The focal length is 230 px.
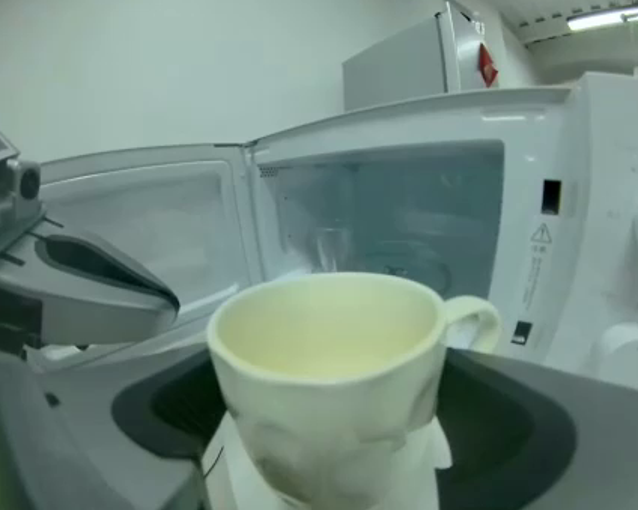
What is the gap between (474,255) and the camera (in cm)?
35.2

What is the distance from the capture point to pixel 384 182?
44.1 cm

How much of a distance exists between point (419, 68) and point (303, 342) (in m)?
0.869

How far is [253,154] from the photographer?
28.2 cm

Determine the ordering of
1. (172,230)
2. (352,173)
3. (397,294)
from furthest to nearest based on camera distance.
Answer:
(352,173) > (172,230) > (397,294)

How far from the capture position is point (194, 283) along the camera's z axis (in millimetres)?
281

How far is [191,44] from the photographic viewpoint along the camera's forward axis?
0.598m

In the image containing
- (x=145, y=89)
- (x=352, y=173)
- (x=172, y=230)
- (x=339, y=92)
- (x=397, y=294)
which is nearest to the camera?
(x=397, y=294)

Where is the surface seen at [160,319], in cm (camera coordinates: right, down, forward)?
(-9.5, 4.0, 12.1)

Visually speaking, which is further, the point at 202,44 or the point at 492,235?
the point at 202,44

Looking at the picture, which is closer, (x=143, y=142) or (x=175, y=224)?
(x=175, y=224)

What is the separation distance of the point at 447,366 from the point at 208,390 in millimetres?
85

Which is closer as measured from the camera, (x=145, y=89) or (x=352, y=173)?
(x=352, y=173)

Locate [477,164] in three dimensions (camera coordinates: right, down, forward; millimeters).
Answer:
(265, -147, 309)

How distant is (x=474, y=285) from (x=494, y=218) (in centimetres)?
13.6

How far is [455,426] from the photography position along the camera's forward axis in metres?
0.065

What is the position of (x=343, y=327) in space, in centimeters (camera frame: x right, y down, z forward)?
(1.1, 3.4, 10.3)

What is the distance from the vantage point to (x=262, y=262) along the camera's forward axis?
0.335m

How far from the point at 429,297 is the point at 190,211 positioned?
27.6 cm

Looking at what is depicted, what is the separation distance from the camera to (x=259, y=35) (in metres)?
0.687

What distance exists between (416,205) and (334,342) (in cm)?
38.3

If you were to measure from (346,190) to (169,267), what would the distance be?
1.162 feet

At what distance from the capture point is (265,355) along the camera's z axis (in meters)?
0.102
